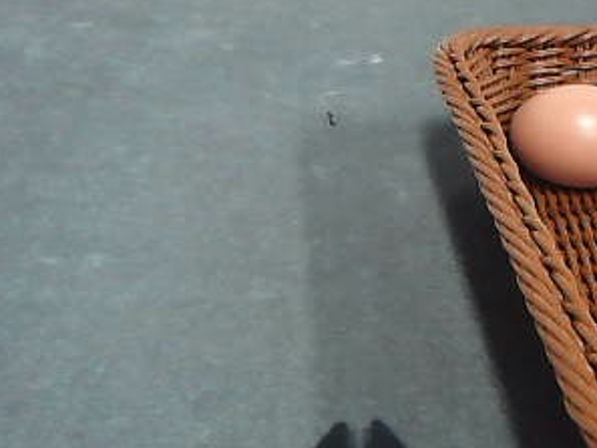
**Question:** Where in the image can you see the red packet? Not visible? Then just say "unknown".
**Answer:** unknown

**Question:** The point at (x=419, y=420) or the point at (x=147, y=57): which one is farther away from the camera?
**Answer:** point at (x=147, y=57)

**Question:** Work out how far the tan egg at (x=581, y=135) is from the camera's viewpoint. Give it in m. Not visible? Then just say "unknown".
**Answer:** 0.371

